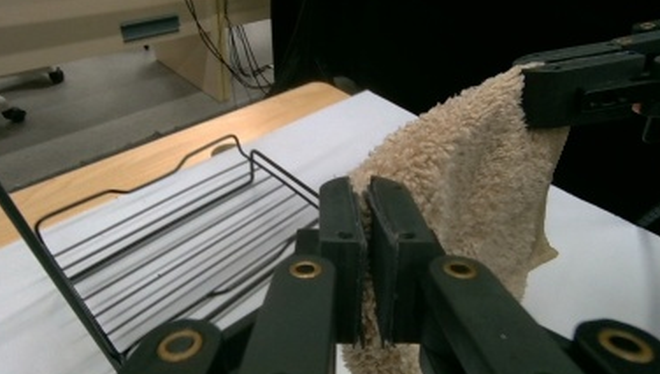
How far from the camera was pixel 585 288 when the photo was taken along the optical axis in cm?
35.6

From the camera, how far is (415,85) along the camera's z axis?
1.357m

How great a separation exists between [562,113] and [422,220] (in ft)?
0.329

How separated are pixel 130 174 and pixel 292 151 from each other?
0.190 m

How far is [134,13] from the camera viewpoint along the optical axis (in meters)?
1.273

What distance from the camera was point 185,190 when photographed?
0.398 meters

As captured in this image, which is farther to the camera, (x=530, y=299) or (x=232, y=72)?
(x=232, y=72)

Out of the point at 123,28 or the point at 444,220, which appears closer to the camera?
the point at 444,220

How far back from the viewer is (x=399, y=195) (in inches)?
3.83

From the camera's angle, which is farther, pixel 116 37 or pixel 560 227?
pixel 116 37

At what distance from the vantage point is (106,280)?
308mm

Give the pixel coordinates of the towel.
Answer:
[467,188]

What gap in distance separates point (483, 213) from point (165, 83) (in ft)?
6.239

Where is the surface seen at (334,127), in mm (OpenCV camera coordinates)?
(6, -82, 525)

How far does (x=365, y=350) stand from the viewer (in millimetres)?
98

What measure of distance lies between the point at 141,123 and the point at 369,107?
1.264 meters

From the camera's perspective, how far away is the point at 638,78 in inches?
5.47

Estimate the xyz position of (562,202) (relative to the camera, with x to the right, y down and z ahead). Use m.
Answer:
(0.273, 0.019, 0.451)
